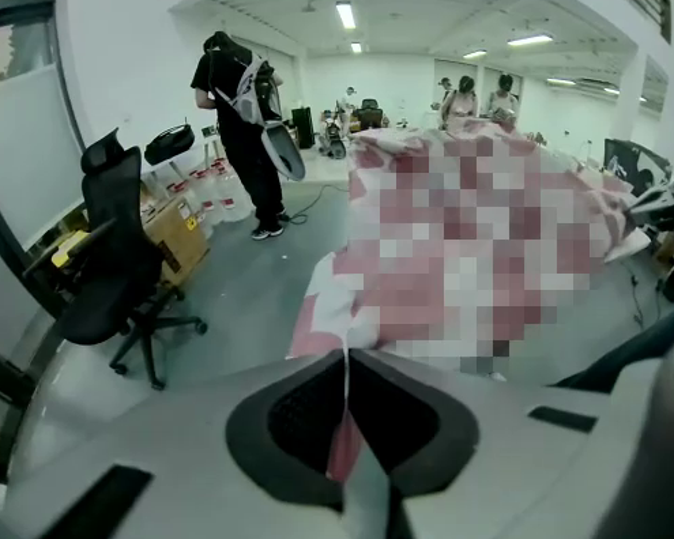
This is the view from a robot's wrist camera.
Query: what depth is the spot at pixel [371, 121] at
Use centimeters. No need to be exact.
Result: 339 centimeters
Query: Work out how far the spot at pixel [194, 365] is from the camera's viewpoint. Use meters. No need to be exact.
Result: 0.91 meters
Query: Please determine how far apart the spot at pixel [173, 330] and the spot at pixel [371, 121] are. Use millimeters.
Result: 4334 millimeters
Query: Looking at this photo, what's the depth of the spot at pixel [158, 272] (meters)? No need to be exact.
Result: 0.93 meters
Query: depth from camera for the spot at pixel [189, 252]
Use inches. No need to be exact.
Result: 55 inches
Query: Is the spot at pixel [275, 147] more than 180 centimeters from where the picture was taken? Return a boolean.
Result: false
